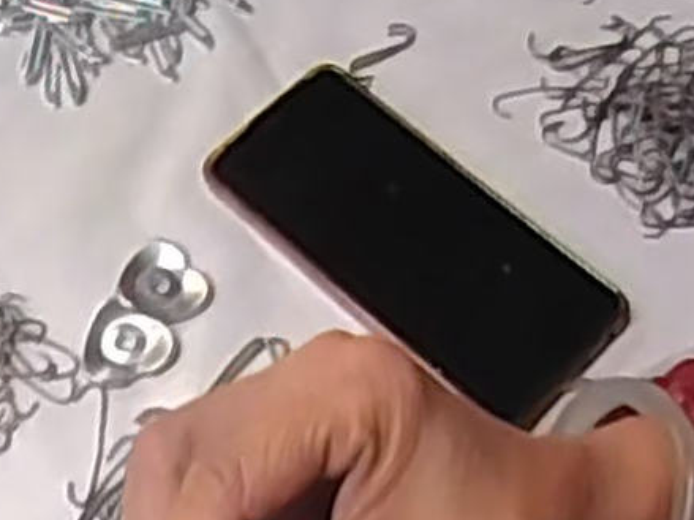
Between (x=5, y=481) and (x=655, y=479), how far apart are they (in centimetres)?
25.6

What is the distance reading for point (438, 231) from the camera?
0.51 m

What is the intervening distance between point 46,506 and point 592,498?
0.767 feet

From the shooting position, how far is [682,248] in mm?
516

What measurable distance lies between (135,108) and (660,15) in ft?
0.78

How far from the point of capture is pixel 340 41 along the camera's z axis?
56.0cm

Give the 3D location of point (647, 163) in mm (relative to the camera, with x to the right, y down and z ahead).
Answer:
(126, -40, 530)

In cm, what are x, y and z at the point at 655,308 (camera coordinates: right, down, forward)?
(12.1, 1.9, 49.9)

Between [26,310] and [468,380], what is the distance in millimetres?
176

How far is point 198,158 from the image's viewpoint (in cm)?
52.7

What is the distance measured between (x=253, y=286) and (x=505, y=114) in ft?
0.44

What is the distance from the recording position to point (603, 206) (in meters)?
0.52

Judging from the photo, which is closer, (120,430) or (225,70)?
(120,430)

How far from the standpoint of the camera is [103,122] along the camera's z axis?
1.756 ft

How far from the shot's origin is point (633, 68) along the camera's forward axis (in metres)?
0.55

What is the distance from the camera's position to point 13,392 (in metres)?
0.48

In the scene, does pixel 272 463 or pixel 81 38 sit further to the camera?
pixel 81 38

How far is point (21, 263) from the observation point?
0.50 m

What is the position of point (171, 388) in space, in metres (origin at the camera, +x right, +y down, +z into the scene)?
(-0.067, 0.049, 0.481)

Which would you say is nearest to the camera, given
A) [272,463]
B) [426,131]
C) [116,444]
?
[272,463]

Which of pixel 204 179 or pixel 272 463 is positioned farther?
pixel 204 179

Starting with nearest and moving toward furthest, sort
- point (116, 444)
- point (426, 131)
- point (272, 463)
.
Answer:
point (272, 463) → point (116, 444) → point (426, 131)

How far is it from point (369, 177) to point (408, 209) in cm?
2.1
